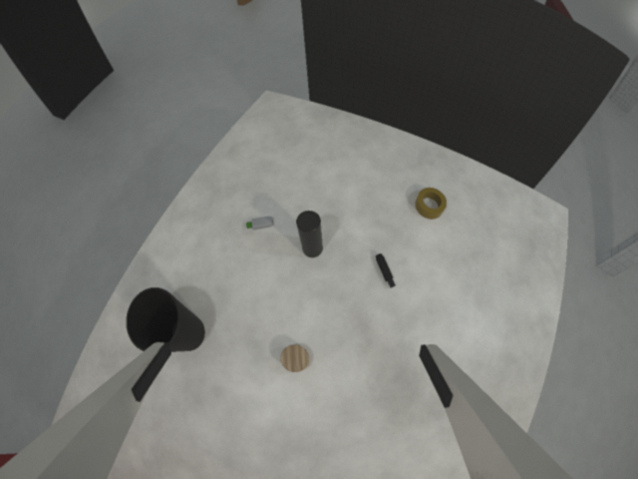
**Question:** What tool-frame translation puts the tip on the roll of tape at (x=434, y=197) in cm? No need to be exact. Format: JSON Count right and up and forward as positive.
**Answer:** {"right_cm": 21, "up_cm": 2, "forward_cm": 39}

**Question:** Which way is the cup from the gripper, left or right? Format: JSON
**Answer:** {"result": "left"}

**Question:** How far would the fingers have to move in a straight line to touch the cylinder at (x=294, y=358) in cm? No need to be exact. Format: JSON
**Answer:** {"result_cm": 28}

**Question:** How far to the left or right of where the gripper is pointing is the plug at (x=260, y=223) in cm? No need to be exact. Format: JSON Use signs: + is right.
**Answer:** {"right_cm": -8}

